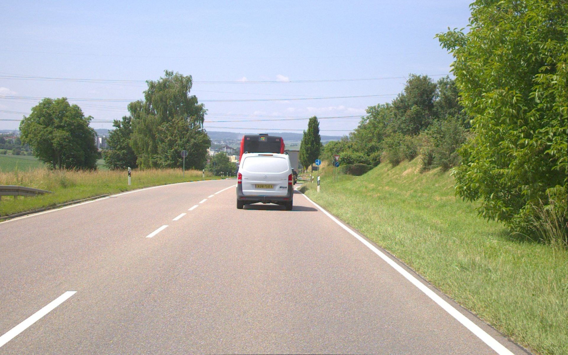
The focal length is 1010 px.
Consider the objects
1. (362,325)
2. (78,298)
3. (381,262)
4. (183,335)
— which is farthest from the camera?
(381,262)

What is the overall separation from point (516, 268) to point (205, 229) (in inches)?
393

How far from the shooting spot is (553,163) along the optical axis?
1903 cm

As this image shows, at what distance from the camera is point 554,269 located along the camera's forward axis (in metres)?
13.6

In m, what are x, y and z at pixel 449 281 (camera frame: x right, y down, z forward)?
(2.07, 1.33, 12.56)

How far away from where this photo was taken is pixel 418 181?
54.7 metres

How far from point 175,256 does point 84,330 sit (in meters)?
6.92

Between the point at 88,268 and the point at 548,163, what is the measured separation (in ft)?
30.6

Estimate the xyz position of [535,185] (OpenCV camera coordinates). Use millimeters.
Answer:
(5328, 231, 21272)

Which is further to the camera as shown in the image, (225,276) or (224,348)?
(225,276)

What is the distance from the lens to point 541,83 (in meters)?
20.0

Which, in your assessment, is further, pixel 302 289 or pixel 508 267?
pixel 508 267

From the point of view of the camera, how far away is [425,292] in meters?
12.0

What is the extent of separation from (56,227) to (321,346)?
14.9 m

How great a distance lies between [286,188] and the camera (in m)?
32.4

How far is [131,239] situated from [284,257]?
4.21 metres

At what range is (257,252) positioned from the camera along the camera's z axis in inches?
667

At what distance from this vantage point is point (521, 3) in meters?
19.9

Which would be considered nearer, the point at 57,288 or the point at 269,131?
the point at 57,288

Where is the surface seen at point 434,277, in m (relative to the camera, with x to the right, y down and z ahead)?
(1.97, 1.33, 13.09)

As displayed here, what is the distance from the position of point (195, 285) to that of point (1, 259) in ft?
13.8

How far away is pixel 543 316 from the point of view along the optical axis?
9.20m

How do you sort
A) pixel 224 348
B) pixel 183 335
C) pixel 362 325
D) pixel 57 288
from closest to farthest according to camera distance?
1. pixel 224 348
2. pixel 183 335
3. pixel 362 325
4. pixel 57 288
